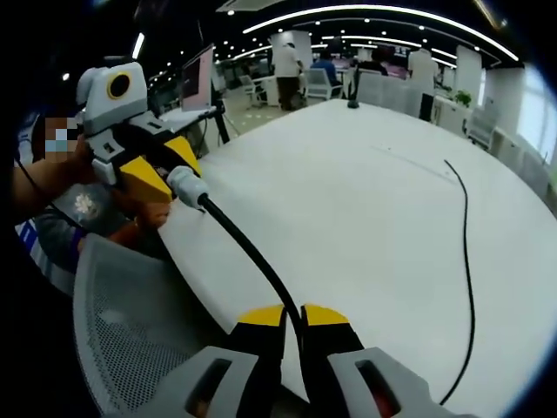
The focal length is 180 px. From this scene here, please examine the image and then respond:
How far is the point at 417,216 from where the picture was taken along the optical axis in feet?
0.96

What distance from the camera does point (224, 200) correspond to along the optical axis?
0.39 m

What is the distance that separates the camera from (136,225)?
0.34 metres

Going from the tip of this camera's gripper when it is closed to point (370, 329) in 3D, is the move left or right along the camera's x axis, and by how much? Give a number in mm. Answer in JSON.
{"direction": "right", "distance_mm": 101}

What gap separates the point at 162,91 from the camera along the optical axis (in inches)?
133.19

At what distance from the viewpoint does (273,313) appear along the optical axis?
0.297 ft

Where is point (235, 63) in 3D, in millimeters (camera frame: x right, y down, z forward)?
(-1542, -4599, 3925)

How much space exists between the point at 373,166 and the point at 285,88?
11.141 ft

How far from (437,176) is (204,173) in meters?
0.66

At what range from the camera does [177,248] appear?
309 mm

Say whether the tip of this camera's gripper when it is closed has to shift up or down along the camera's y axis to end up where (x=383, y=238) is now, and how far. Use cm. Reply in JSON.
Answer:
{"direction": "up", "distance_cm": 2.6}

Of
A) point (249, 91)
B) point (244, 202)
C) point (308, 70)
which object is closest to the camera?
point (244, 202)

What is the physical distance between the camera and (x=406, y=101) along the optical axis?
31.38 inches

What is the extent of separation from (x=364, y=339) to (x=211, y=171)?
522mm

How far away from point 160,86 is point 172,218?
18.889 feet

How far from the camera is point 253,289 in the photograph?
244 mm

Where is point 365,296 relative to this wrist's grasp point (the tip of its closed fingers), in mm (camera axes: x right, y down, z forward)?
(101, 45, 89)

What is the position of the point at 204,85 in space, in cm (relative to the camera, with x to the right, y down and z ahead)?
(-28.5, -45.0, 46.8)

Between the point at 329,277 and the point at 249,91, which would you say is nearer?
the point at 329,277

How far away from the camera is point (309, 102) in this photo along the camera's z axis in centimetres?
295.2

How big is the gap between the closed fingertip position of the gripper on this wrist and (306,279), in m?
0.12

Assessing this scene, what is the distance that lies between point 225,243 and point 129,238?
28.9 cm

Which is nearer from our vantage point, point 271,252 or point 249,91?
point 271,252

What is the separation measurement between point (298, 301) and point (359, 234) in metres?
0.15

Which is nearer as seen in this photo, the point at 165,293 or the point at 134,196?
the point at 134,196

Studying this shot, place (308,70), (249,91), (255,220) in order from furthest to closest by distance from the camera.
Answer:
1. (249,91)
2. (308,70)
3. (255,220)

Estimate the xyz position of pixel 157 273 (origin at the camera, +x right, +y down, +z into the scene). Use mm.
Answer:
(-226, 101, 254)
